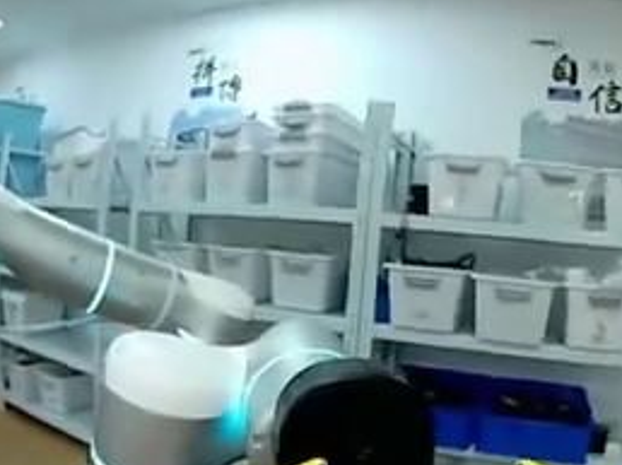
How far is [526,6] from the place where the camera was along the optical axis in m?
2.199

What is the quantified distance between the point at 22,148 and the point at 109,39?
3.135 feet

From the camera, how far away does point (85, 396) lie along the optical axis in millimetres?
2845

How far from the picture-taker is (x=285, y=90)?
2.684 metres

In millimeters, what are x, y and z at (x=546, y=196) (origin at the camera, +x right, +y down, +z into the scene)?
(823, -141, 1664)

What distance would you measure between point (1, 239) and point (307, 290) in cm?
156.7

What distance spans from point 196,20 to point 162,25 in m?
0.287

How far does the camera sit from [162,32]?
10.147 feet

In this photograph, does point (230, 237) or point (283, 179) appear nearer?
point (283, 179)

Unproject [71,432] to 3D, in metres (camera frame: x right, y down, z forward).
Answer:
(-1.460, 1.091, 2.579)

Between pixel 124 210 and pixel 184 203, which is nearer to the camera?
pixel 184 203

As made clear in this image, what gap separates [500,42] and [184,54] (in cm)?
186.8

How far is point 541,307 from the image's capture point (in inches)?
61.02

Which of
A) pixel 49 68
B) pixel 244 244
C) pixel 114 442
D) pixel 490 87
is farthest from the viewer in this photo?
pixel 49 68

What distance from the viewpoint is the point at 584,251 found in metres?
1.915

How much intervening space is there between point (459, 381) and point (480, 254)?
58.8 centimetres

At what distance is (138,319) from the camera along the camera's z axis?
637 mm

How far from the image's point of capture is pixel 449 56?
7.676 ft

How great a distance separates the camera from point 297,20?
269.4 centimetres

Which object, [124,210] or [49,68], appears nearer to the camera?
[124,210]

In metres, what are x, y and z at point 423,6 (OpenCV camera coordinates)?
(0.523, -1.184, 2.411)

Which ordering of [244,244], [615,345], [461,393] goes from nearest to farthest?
[615,345] < [461,393] < [244,244]

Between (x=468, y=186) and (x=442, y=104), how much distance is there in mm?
759
